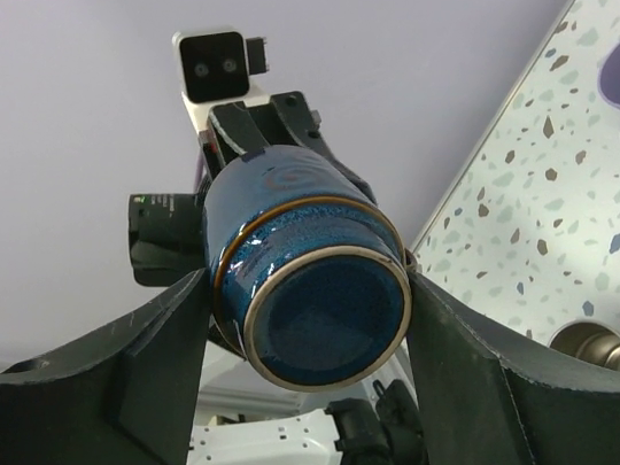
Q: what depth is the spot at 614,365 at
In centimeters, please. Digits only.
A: 41.5
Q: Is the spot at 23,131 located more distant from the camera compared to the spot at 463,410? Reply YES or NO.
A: YES.
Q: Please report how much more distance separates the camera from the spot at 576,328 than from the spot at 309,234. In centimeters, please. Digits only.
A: 27.9
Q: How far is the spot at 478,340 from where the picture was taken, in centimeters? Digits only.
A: 8.7
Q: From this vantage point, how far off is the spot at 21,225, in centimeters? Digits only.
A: 61.4
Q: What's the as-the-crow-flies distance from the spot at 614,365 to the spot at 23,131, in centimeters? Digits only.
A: 69.8
